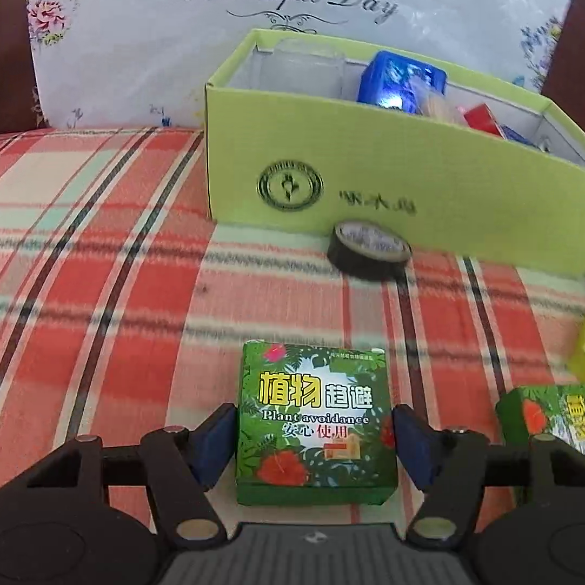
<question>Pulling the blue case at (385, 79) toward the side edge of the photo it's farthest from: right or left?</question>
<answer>left</answer>
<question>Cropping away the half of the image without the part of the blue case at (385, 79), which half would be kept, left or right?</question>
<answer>right</answer>
